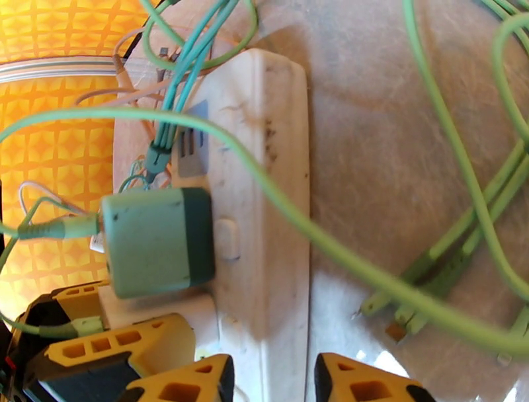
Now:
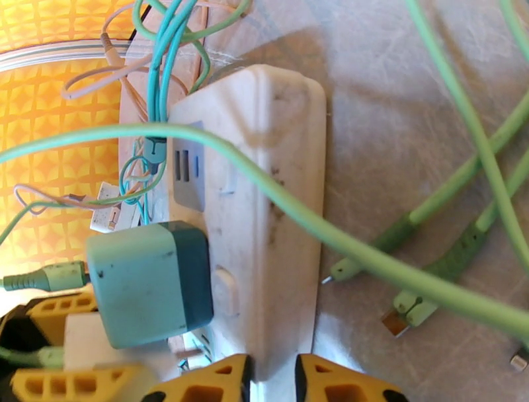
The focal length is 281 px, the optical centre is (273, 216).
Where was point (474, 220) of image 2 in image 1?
[461, 246]
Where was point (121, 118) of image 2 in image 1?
[116, 137]
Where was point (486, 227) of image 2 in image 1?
[470, 249]
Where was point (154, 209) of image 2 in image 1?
hidden
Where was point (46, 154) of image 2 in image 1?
[41, 171]
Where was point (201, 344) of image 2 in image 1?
hidden
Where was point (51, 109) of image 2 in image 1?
[46, 126]
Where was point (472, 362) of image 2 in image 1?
[463, 361]
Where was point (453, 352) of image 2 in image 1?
[446, 354]
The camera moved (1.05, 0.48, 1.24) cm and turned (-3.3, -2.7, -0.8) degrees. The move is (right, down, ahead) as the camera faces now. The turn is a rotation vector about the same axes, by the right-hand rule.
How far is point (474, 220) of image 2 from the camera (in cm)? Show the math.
Same point in image 1: (461, 246)
Lens distortion: too large to triangulate
Depth ≈ 5.4 cm
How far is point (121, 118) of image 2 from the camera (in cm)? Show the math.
Same point in image 1: (116, 137)
Lens distortion: too large to triangulate
Depth ≈ 43.1 cm
